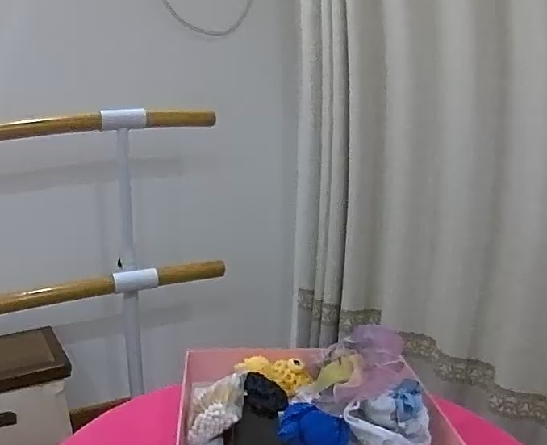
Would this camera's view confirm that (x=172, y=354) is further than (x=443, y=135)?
Yes

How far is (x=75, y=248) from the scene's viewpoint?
5.401 ft

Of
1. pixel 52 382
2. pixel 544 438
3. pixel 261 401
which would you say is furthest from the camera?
pixel 52 382

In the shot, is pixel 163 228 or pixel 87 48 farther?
pixel 163 228

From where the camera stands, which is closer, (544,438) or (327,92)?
(544,438)

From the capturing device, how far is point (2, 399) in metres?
1.223

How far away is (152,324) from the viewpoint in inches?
73.24

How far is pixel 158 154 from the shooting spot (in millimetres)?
1769

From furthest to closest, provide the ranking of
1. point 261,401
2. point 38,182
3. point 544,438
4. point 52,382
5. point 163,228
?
point 163,228 > point 38,182 > point 52,382 > point 544,438 > point 261,401

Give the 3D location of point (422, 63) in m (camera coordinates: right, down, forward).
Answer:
(0.438, -0.486, 1.409)

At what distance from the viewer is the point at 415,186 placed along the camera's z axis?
4.908ft

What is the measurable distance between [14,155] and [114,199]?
0.381 m

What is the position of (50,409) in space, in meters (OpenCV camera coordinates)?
(-0.650, 0.527, 1.309)

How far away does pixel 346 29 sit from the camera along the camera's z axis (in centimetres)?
160.5

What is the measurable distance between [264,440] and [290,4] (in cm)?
184.9

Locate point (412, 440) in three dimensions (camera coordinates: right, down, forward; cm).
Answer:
(14.2, 20.3, 45.4)

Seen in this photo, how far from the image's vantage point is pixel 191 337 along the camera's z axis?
1.960 metres

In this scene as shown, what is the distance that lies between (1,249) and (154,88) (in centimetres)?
75.6

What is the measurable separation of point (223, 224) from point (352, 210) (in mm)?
536

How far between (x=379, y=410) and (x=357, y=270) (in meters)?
1.239

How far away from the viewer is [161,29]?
1.690 metres

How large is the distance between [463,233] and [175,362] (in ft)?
3.983

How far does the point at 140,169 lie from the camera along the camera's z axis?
5.713ft
